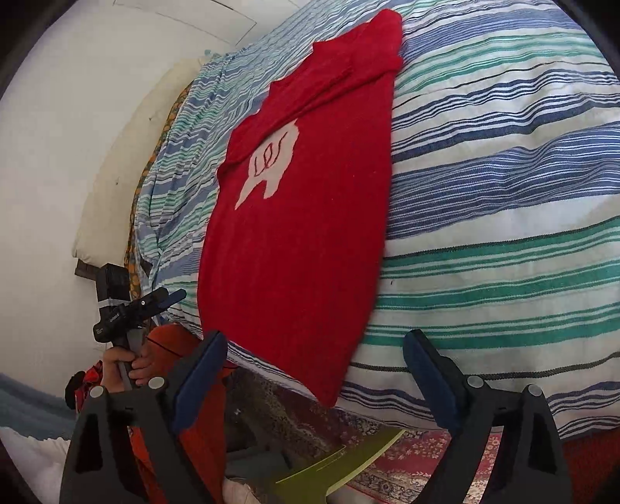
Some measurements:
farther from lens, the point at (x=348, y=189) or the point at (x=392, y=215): the point at (x=348, y=189)
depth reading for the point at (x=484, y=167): 9.7 cm
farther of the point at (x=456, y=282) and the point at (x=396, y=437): the point at (x=396, y=437)
